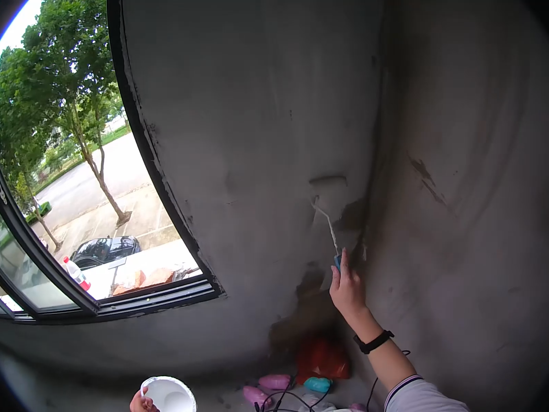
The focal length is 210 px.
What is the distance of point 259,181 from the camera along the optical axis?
46.4cm

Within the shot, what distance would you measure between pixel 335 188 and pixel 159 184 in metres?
0.429

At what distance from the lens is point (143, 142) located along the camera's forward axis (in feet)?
1.056

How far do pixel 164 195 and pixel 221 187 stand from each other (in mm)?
127

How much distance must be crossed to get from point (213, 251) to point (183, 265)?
0.365 meters

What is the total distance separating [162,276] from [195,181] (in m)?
0.513

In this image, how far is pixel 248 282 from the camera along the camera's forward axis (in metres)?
0.679

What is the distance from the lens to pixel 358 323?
38.8 cm

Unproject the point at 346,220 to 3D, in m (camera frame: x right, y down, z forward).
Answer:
(0.232, 0.046, 0.651)

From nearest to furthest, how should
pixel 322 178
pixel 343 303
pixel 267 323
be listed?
pixel 343 303, pixel 322 178, pixel 267 323

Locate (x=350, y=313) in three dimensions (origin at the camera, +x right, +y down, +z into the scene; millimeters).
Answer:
(169, 240, 402)

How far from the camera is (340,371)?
1.102 meters

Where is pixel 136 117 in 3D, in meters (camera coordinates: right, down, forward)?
(-0.247, -0.158, 0.291)

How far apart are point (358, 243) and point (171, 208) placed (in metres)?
0.646

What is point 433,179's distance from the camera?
1.184 feet

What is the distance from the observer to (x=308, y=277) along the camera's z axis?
0.805 m

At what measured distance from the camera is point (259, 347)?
1120mm

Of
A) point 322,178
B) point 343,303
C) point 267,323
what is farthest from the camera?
point 267,323

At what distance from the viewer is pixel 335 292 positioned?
43.4 centimetres

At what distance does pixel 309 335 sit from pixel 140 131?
1.336 metres

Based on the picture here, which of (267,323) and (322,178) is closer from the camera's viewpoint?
(322,178)
